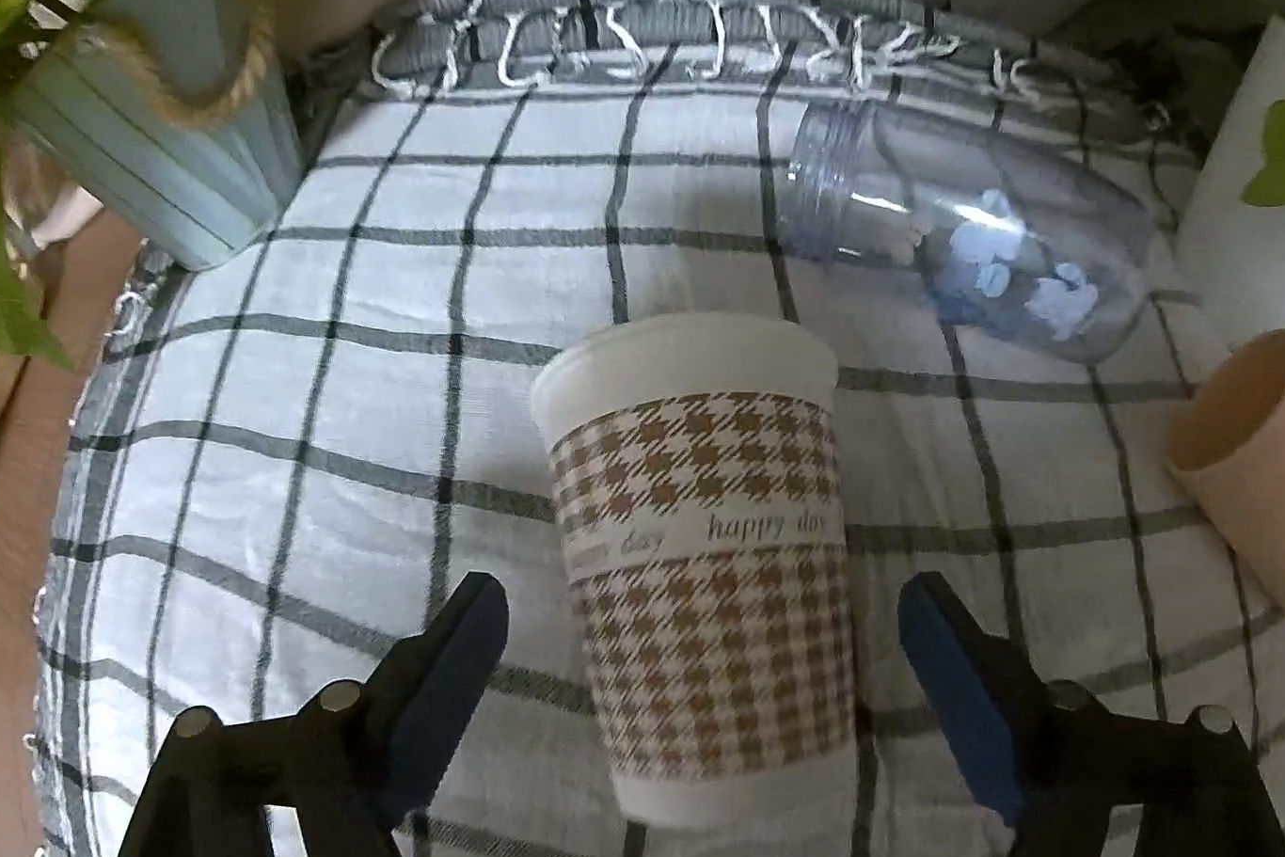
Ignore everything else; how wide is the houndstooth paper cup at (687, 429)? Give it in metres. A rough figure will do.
0.06
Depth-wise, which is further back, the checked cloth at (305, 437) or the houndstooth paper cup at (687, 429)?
checked cloth
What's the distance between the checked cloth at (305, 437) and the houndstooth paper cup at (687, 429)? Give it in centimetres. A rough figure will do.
16
